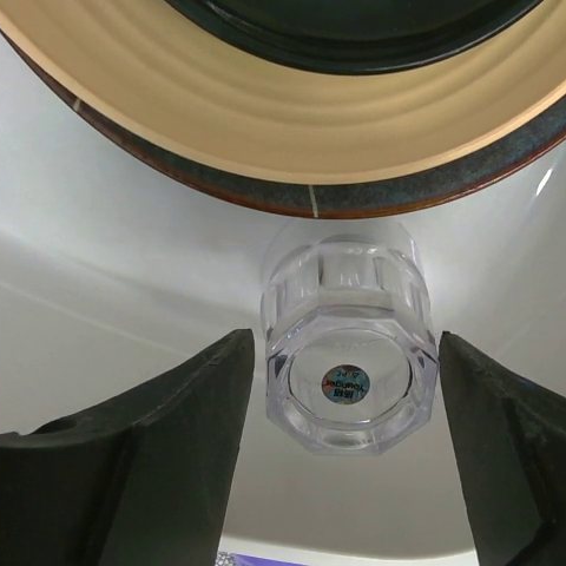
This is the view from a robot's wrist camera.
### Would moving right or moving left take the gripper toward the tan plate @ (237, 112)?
left

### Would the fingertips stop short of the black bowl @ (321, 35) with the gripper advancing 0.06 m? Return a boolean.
false

